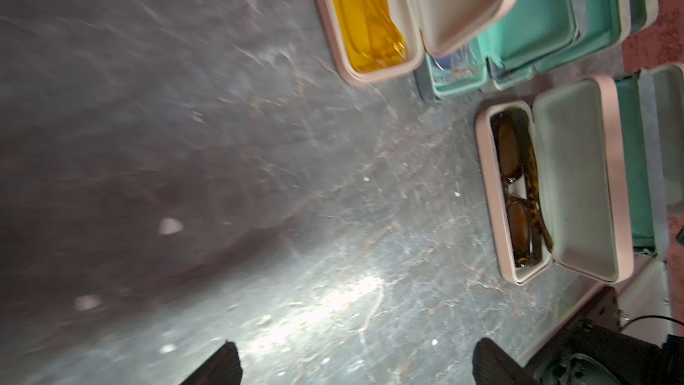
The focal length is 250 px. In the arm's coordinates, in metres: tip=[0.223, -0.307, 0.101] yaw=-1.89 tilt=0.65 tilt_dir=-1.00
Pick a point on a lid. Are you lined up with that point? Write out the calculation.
Lid: at (576, 136)
Spot straight below the gripper: (303, 290)
Offset right in the image ≈ 0.233 m
Offset up in the image ≈ 0.112 m
Image right, in the arm's axes = (cos(yaw), sin(yaw)) = (cos(-1.89), sin(-1.89)) = (-0.314, -0.949)
Image up, in the arm's axes = (-sin(yaw), cos(yaw)) = (0.949, -0.314)
Move = offset right * image right + offset up * image up = 0.233 * (-0.314, -0.949) + 0.112 * (0.949, -0.314) = (0.033, -0.256) m
Target = tip + move = (0.223, -0.307) + (0.033, -0.256) = (0.256, -0.563) m
Distance to move = sqrt(0.033^2 + (-0.256)^2) = 0.258 m
Lined up (within 0.02 m)? 0.258 >= 0.02, so no
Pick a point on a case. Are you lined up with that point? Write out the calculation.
Case: at (439, 17)
Spot straight below the gripper: (303, 290)
Offset right in the image ≈ 0.087 m
Offset up in the image ≈ 0.177 m
Image right, in the arm's axes = (cos(yaw), sin(yaw)) = (cos(-1.89), sin(-1.89)) = (-0.314, -0.949)
Image up, in the arm's axes = (-sin(yaw), cos(yaw)) = (0.949, -0.314)
Move = offset right * image right + offset up * image up = 0.087 * (-0.314, -0.949) + 0.177 * (0.949, -0.314) = (0.141, -0.138) m
Target = tip + move = (0.223, -0.307) + (0.141, -0.138) = (0.364, -0.445) m
Distance to move = sqrt(0.141^2 + (-0.138)^2) = 0.197 m
Lined up (within 0.02 m)? 0.197 >= 0.02, so no
